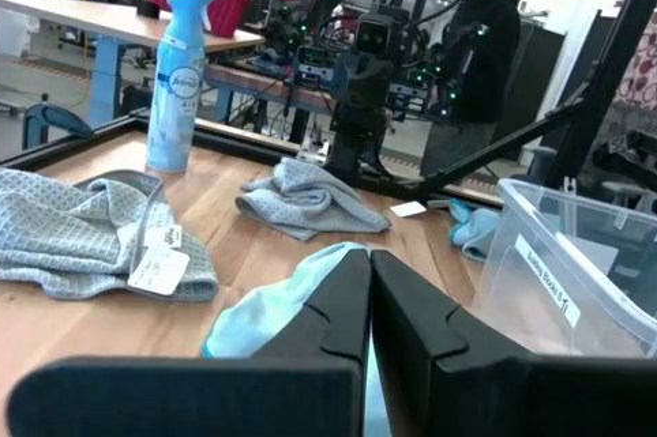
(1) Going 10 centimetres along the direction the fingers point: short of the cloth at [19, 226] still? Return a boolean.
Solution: true
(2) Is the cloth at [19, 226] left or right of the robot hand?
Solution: Hmm, left.
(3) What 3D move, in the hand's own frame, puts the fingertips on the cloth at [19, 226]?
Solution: Shift 26.7 centimetres to the left, 9.0 centimetres down and 23.0 centimetres forward.
